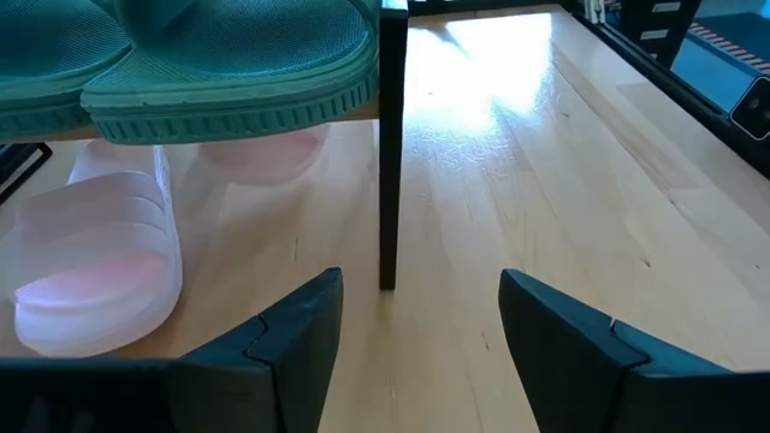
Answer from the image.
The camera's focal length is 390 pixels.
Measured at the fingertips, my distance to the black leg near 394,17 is 10 cm.
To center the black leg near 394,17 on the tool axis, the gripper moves 1 cm to the left and 8 cm up.
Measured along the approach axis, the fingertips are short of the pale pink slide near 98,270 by 14 cm.
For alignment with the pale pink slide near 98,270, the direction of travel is left.
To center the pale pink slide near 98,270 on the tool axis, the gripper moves 21 cm to the left and 7 cm down.
